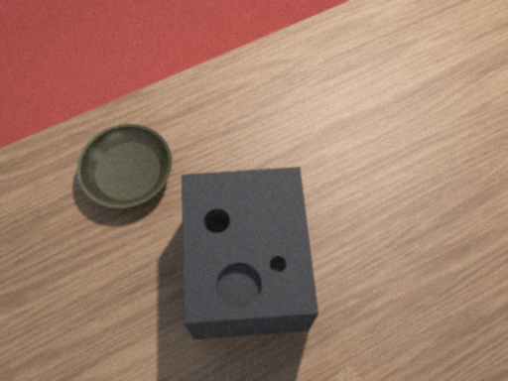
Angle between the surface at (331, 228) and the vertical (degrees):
90
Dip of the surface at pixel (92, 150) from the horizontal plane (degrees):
52
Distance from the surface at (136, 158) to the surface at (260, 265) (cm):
15.6
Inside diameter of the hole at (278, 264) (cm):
1.1
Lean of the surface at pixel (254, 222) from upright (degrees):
90
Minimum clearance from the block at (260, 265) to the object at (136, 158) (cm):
2.3
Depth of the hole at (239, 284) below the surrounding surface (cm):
0.6
